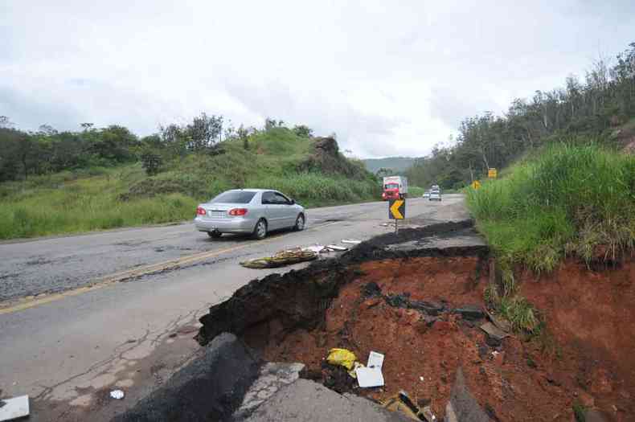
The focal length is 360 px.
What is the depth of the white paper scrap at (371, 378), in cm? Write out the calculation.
Edge pixels: (356, 378), (383, 378)
Real size ≈ 26.1 cm
Size in the image = 383 - 356 = 27 px
Depth = focal length × real size / size in the image = 360 × 26.1 / 27 = 348.0 cm
